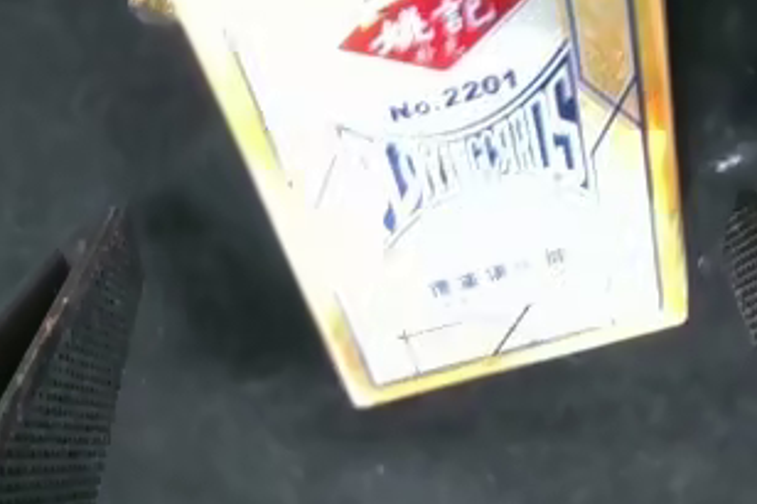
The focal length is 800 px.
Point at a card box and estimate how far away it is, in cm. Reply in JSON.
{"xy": [421, 87], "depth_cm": 10.9}
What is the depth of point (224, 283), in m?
0.145
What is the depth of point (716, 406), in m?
0.175
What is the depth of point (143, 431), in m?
0.163
